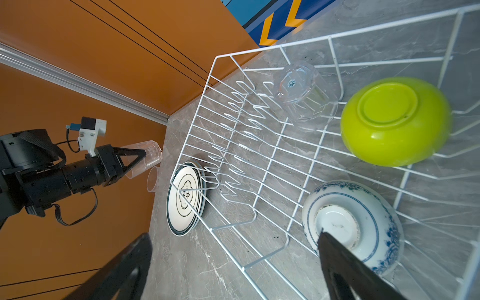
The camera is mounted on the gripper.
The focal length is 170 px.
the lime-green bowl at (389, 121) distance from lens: 7.4 inches
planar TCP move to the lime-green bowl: Right by 6.9 inches, up by 1.0 inches
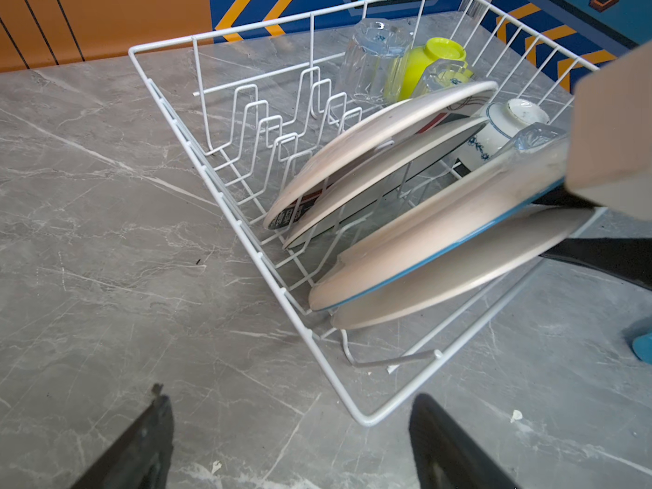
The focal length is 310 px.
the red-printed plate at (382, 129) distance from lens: 7.5 inches
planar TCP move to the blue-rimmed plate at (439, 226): Right by 2.8 inches, up by 1.0 inches
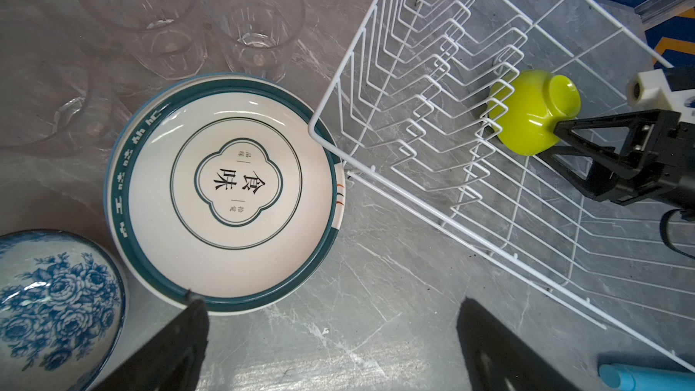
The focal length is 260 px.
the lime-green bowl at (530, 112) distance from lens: 12.4 inches
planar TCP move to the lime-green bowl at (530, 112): Right by 9.6 inches, up by 0.1 inches
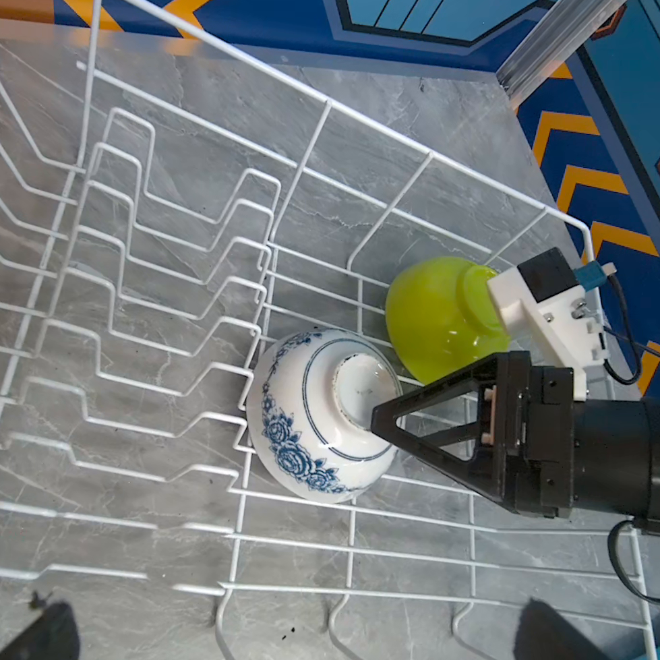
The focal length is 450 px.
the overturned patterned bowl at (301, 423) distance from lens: 10.5 inches
